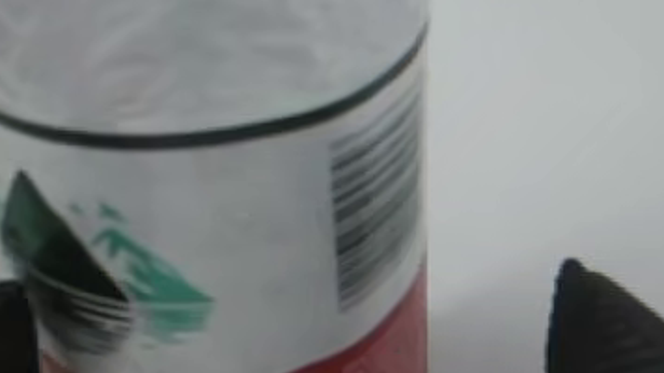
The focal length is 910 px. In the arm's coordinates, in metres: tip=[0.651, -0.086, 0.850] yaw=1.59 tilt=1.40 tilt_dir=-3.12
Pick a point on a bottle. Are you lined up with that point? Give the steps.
Bottle: at (224, 349)
Going straight down, the gripper lands at: (291, 337)
Error right in the picture ≈ -0.008 m
Error up in the picture ≈ -0.009 m
Picture right, in the arm's axes = (cos(yaw), sin(yaw)) = (cos(1.59), sin(1.59)) = (-0.019, 1.000)
Picture up, in the arm's axes = (-sin(yaw), cos(yaw)) = (-1.000, -0.019)
Move = error right × picture right + error up × picture up = -0.008 × (-0.019, 1.000) + (-0.009) × (-1.000, -0.019) = (0.009, -0.008) m
Target = tip + move = (0.651, -0.086) + (0.009, -0.008) = (0.660, -0.094) m
Distance to move = √(0.009² + (-0.008)²) = 0.012 m
Lined up (within 0.02 m)? 0.012 < 0.02, so yes
